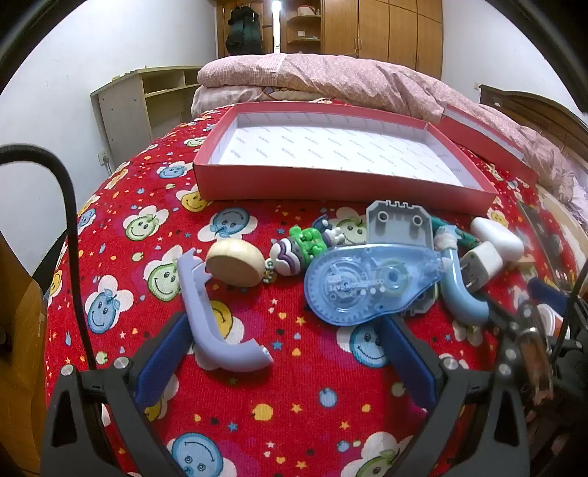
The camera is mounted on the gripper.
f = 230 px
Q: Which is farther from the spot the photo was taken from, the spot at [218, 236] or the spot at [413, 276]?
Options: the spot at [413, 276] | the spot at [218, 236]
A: the spot at [218, 236]
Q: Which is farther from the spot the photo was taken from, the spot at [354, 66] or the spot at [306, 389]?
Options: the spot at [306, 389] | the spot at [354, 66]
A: the spot at [354, 66]
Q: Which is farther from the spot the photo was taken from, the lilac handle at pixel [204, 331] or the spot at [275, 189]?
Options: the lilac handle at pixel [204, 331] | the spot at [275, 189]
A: the spot at [275, 189]
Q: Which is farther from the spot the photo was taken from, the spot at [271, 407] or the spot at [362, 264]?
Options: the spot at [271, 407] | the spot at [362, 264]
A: the spot at [362, 264]
